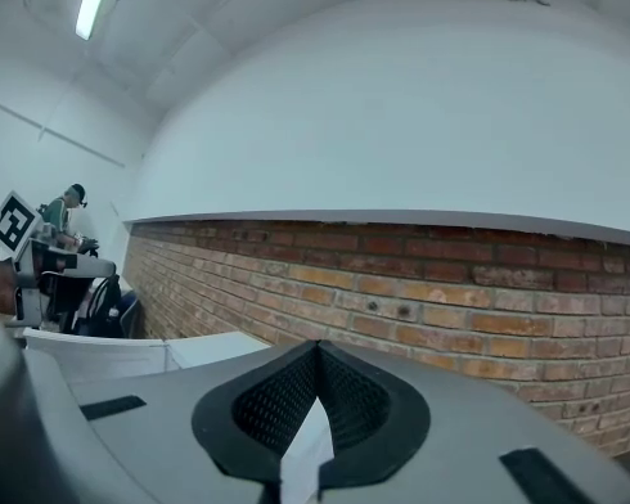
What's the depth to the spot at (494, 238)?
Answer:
383 millimeters
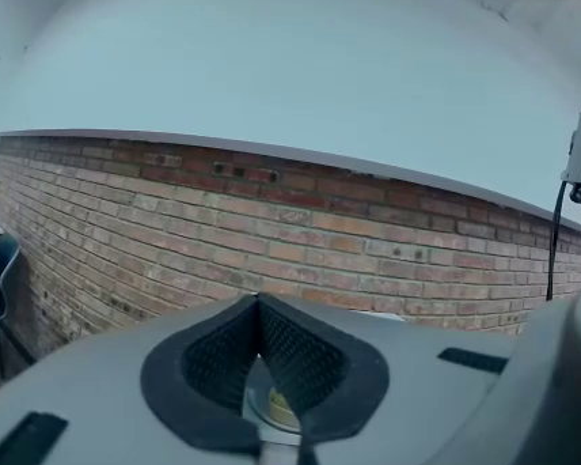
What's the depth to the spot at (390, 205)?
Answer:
677 millimeters
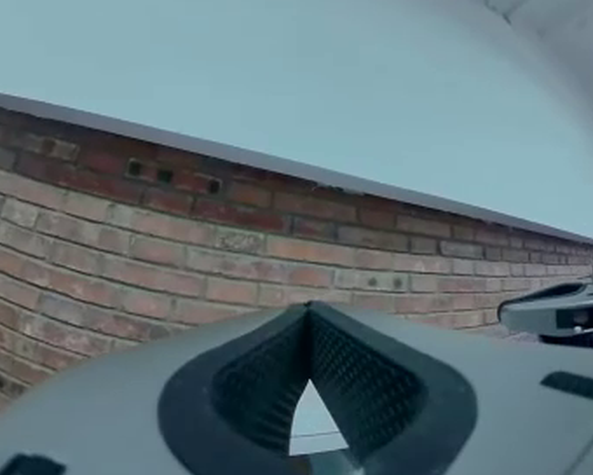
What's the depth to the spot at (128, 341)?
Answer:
512 millimeters
